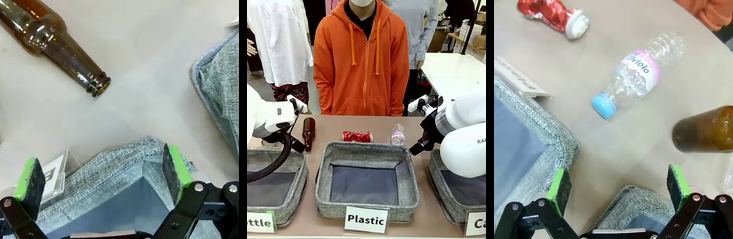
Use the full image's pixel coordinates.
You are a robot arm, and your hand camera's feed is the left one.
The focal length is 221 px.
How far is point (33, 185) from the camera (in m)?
0.117
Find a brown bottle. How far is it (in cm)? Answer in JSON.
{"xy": [44, 35], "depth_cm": 21.6}
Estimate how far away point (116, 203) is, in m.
0.227
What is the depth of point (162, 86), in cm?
23.8
